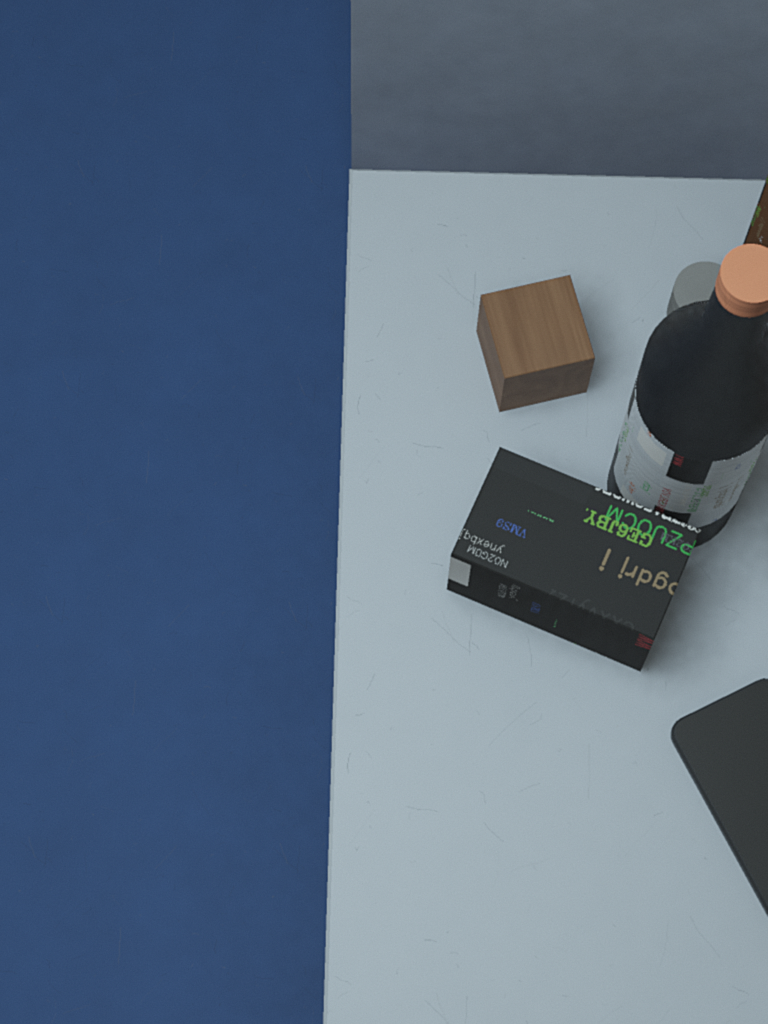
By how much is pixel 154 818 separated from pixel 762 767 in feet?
2.930

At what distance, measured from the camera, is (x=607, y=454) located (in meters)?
1.394

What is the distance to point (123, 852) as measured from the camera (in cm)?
209.5

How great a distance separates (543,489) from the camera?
4.312 feet

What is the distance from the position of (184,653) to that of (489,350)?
2.753ft

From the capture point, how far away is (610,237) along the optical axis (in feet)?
4.725

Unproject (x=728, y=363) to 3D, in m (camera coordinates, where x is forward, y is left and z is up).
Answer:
(1.161, -0.169, 0.073)

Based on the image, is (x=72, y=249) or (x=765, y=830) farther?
(x=72, y=249)

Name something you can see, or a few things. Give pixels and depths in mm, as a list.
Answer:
- bottle (700, 402): 1184 mm
- cube (534, 343): 1358 mm

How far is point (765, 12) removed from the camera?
1.941 metres

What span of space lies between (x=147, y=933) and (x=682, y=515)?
0.920 metres

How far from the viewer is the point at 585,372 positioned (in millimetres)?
1374

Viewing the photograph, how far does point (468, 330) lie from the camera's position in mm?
1419

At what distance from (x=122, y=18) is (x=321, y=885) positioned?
89.5 cm

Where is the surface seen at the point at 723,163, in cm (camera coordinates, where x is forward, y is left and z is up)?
(219.3, -31.5, 32.3)

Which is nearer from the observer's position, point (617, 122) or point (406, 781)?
point (406, 781)

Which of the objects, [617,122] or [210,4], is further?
[210,4]

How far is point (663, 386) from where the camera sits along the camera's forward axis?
3.923 feet
